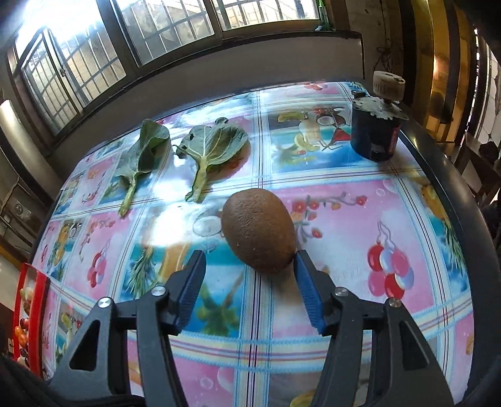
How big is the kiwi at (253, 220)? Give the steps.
Real size ≈ 5.7 cm
Opposite edges: (240, 191), (278, 271)
Size in the image = sqrt((278 - 240)^2 + (271 - 191)^2) = 89 px
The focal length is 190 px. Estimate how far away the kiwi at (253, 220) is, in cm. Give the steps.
Distance = focal length * real size / size in the image = 190 * 5.7 / 89 = 12.2 cm
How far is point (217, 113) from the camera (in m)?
0.277
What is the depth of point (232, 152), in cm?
21.6
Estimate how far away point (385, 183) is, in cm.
14.7
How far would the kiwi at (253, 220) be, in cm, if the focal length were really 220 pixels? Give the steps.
Distance = focal length * real size / size in the image = 220 * 5.7 / 89 = 14.1 cm
